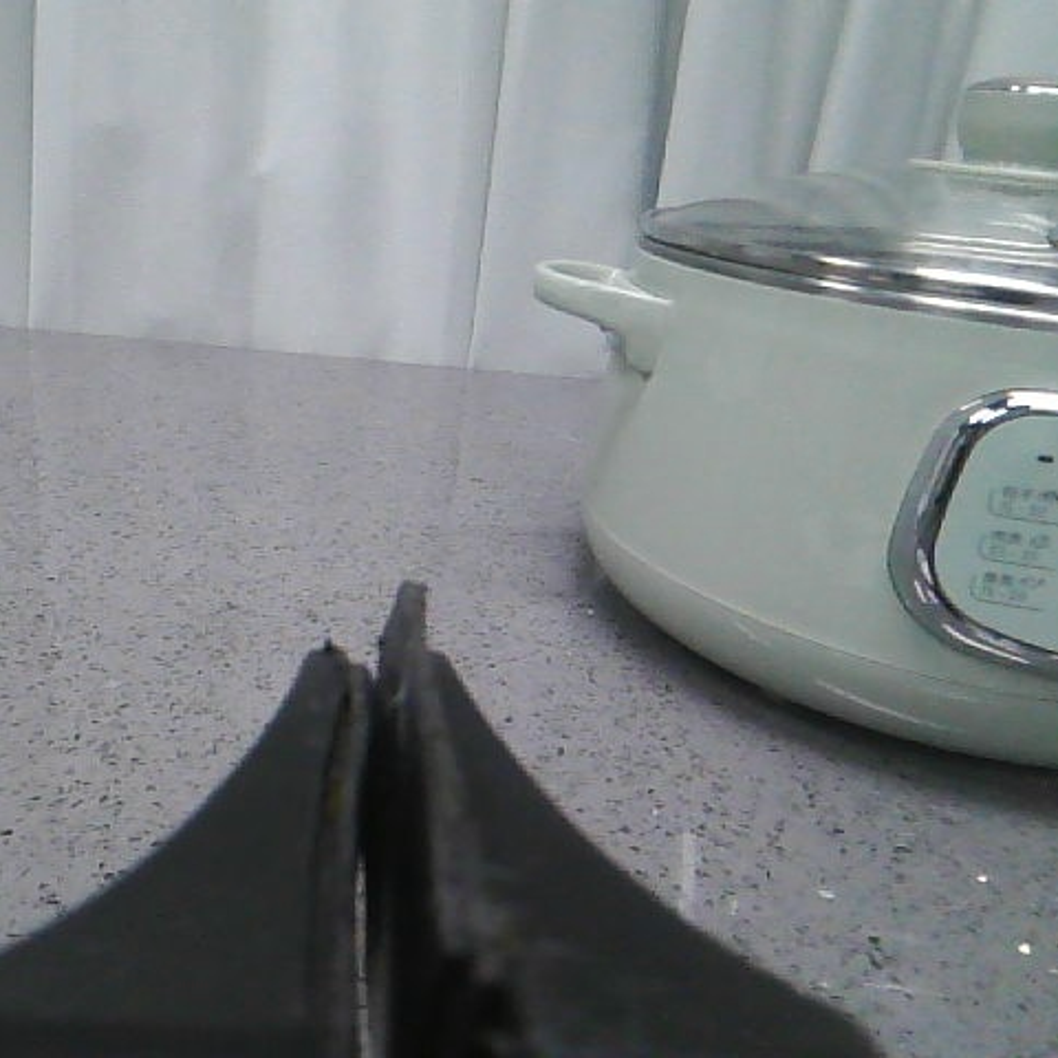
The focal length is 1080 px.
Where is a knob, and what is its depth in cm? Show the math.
Pixel: (1026, 120)
Opposite edges: (1022, 164), (1026, 80)
Size in the image = √((1026 − 1022)² + (164 − 80)²) = 84 px
Physical size ≈ 2.6 cm
Depth = focal length × physical size ÷ size in the image = 1080 × 2.6 ÷ 84 = 33.4 cm
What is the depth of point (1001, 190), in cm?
33.8
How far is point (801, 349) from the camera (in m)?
0.300
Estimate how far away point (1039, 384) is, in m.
0.270
